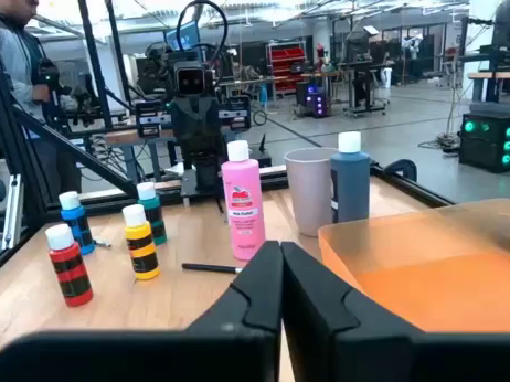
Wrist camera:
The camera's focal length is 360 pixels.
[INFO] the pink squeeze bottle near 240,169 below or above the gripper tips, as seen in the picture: Above.
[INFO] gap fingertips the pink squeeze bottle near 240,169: 35.3 cm.
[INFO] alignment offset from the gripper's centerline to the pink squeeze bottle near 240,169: Left: 2.3 cm, down: 7.3 cm.
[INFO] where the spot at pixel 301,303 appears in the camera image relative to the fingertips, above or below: Below.
